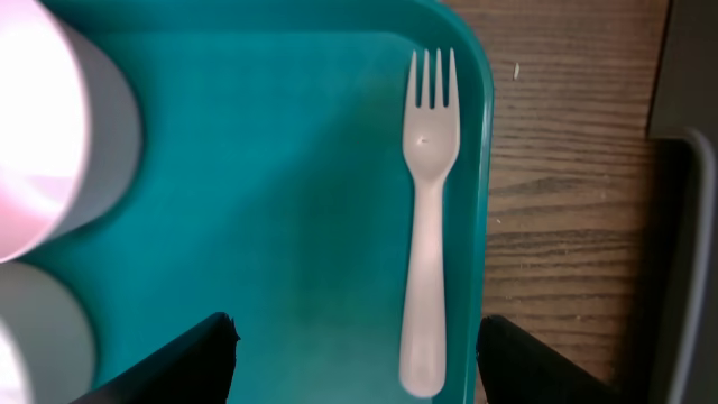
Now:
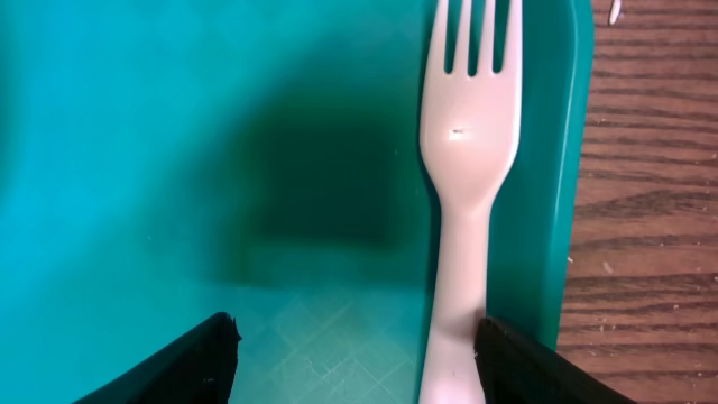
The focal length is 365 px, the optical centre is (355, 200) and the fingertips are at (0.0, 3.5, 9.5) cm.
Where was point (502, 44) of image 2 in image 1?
[447, 90]
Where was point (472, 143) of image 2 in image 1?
[432, 146]
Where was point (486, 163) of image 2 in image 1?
[440, 157]
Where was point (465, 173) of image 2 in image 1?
[428, 162]
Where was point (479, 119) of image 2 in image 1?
[436, 133]
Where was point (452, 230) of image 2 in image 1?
[421, 197]
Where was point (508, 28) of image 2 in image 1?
[449, 80]
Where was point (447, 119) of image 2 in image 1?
[417, 133]
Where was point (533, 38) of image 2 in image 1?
[464, 88]
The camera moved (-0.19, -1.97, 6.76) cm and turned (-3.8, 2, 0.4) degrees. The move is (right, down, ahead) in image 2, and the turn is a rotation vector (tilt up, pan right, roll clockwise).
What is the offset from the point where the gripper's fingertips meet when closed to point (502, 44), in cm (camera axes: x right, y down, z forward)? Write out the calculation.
In image 1: (447, 90)
Lens distortion: small
Without the rotation = (447, 90) rotated by (3.8, -2, -0.4) degrees = (435, 63)
Disparity in x = 435 - 502 = -67 px
Pixels from centre = 435 - 355 = 80 px
Depth = (focal length × move right - pixels from centre × move ahead) / disparity = (365 × (-0.19) - 80 × 6.76) / (-67) = (-69.35 - 540.8) / (-67) = -610.15 / (-67) = 9.1 cm
Right of the camera = (x - centre x) × depth / focal length = (502 - 355) × 9.1 / 365 = 3.7 cm
Down from the camera = (y - centre y) × depth / focal length = (44 - 200) × 9.1 / 365 = -3.9 cm
From the fingertips = (right, down, depth) - fingertips = (3.7, -3.9, 9.1) - (0.0, 3.5, 9.5) = (3.7, -7.4, -0.4) cm
Between the fingers? no
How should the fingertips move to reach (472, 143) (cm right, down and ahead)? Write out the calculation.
In image 1: (432, 146)
Lens distortion: small
Without the rotation = (432, 146) rotated by (3.8, -2, -0.4) degrees = (419, 121)
Disparity in x = 419 - 472 = -53 px
Pixels from centre = 419 - 355 = 64 px
Depth = (focal length × move right - pixels from centre × move ahead) / disparity = (365 × (-0.19) - 64 × 6.76) / (-53) = (-69.35 - 432.64) / (-53) = -501.99 / (-53) = 9.5 cm
Right of the camera = (x - centre x) × depth / focal length = (472 - 355) × 9.5 / 365 = 3.0 cm
Down from the camera = (y - centre y) × depth / focal length = (143 - 200) × 9.5 / 365 = -1.5 cm
From the fingertips = (right, down, depth) - fingertips = (3.0, -1.5, 9.5) - (0.0, 3.5, 9.5) = (3.0, -5.0, 0.0) cm
Between the fingers? no
